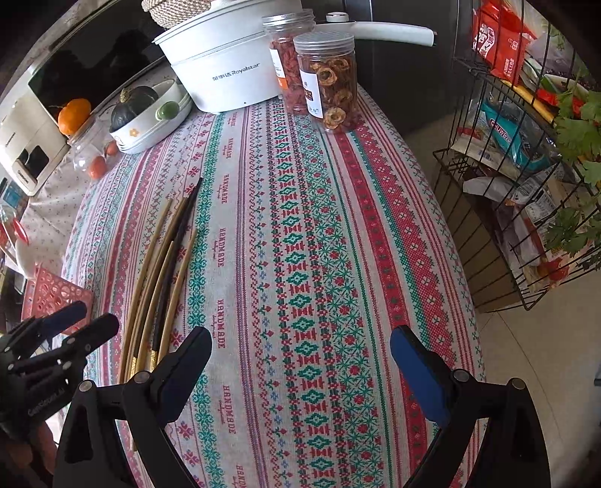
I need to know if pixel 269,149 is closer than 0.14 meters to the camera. No
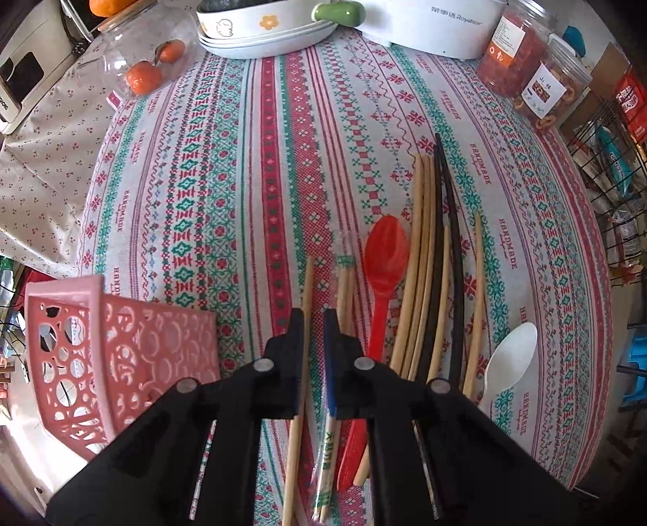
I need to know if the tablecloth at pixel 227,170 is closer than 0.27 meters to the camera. Yes
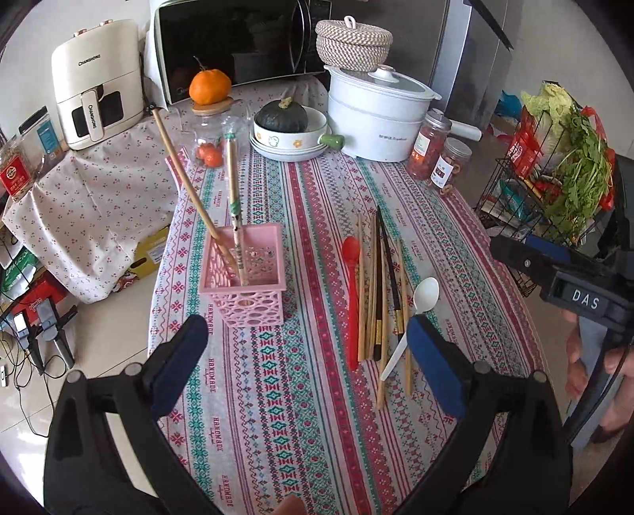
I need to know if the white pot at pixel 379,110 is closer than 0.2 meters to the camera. No
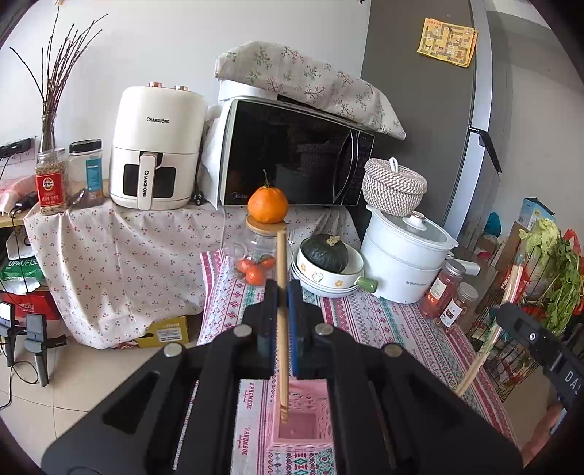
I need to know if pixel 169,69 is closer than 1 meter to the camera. Yes
